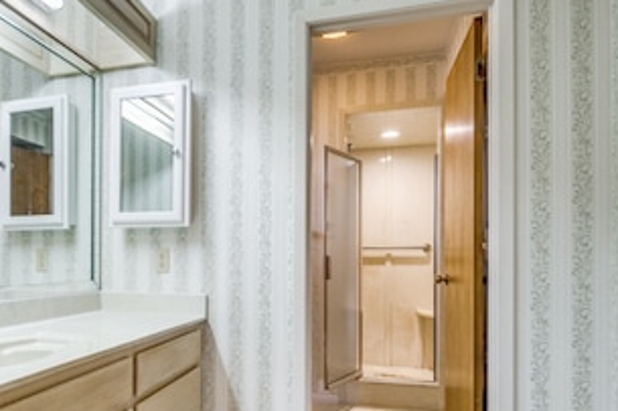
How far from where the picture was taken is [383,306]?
419 cm

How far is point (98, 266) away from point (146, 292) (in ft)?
0.92

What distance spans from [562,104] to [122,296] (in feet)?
6.44

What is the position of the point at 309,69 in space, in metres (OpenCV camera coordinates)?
(-0.03, -0.56, 2.14)

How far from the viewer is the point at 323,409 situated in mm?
3177

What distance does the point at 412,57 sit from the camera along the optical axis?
3.48 m

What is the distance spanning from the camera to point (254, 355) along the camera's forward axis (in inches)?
77.9

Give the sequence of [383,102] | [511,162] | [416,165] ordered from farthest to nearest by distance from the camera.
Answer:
[416,165] → [383,102] → [511,162]

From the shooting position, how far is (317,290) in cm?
323

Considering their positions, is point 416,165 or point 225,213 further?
point 416,165

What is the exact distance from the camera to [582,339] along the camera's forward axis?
1843 millimetres

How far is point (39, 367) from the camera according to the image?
0.94 m

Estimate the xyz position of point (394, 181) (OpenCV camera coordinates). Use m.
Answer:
(0.70, -0.16, 4.36)

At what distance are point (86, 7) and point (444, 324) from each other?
2.36 metres

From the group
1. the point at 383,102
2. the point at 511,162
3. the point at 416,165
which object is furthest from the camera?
the point at 416,165

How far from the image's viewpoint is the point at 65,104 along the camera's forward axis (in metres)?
1.98

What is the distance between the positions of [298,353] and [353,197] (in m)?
2.14

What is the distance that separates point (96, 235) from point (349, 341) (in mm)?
2144

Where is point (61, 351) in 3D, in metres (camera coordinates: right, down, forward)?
(-0.68, 0.40, 1.14)

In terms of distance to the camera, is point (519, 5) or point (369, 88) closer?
point (519, 5)

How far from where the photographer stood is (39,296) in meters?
1.65

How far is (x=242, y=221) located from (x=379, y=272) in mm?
2466
